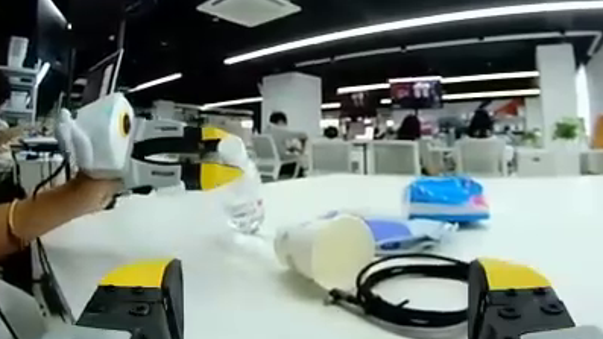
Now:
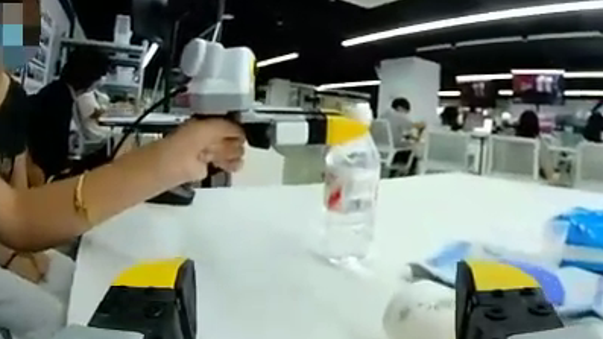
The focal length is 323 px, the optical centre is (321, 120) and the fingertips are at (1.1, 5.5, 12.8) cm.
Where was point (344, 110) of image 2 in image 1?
[228, 128]
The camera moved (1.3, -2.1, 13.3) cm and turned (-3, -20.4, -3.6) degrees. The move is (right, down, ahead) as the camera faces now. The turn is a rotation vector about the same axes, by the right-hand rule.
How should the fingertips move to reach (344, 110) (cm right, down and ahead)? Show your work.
In image 1: (228, 128)
Lens distortion: too large to triangulate
Depth ≈ 35.5 cm
Right of the camera = (x - centre x) · depth / focal length = (344 - 321) · 35.5 / 323 = 2.5 cm
Down from the camera = (y - centre y) · depth / focal length = (110 - 120) · 35.5 / 323 = -1.1 cm
From the fingertips = (right, down, depth) - fingertips = (2.5, -1.1, 35.5) - (1.1, 5.5, 12.8) = (1.4, -6.6, 22.7) cm
Between the fingers? no
